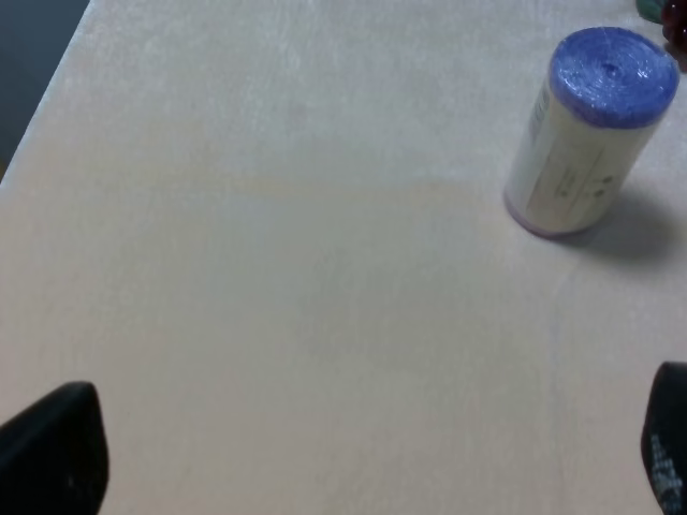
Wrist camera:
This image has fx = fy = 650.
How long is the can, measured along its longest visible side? 0.126 metres
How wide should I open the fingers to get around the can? 0.060 metres
